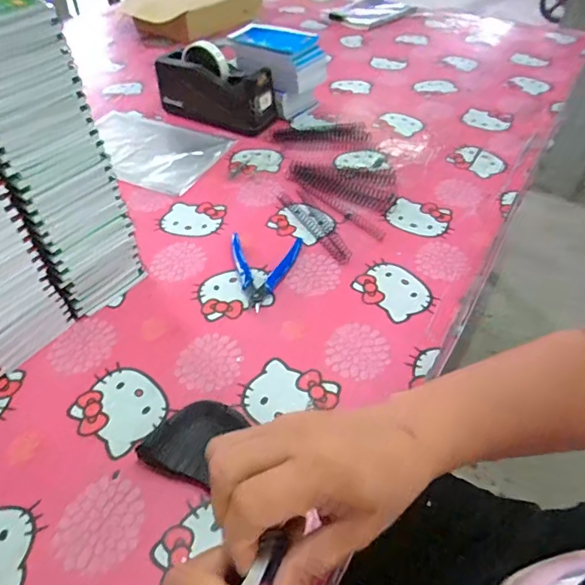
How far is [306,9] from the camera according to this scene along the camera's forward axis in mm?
1266

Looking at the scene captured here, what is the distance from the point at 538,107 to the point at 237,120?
528 millimetres

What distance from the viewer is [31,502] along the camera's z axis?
1.206 ft

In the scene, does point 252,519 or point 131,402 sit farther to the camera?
point 131,402

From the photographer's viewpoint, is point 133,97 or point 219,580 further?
point 133,97

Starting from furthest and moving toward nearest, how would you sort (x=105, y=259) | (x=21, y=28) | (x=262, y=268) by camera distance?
(x=262, y=268) → (x=105, y=259) → (x=21, y=28)

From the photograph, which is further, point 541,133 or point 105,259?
point 541,133

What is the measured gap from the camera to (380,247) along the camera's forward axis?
581 mm

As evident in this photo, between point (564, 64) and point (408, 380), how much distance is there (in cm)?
90.7

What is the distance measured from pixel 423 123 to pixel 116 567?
29.54 inches

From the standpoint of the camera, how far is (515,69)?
0.95 m

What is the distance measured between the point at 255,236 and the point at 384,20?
91.0 centimetres

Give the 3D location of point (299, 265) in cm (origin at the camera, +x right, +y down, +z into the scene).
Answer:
(0.8, -3.2, 56.3)

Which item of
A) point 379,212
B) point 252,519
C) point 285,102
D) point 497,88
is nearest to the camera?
point 252,519

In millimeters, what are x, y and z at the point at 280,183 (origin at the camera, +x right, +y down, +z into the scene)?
(-18, -155, 670)

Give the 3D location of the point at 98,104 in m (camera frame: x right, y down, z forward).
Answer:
(-0.362, -0.349, 0.850)

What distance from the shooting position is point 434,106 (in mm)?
848

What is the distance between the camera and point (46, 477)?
0.38 m

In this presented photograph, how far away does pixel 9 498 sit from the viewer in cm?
36.9

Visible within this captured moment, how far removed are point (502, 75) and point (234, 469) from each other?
958 mm

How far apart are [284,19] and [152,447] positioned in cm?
121.3

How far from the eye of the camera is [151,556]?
13.71 inches

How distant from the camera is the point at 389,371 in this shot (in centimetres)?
46.5
